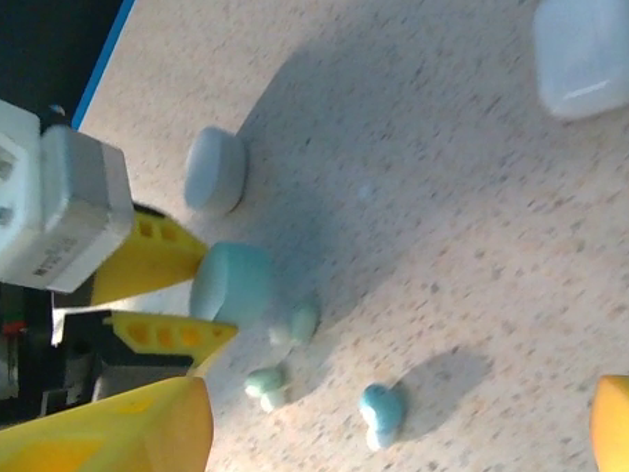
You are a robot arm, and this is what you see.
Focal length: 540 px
A gripper closing on the earbud needs an opening of about 0.7 in.
The distance separating the earbud @ (380, 413) and the white case @ (591, 42) is roughly 6.9 in.
Out of the white case @ (591, 42) and the held case @ (232, 283), closest to the camera is the white case.
The distance between the lens and the earbud is 9.1 in.
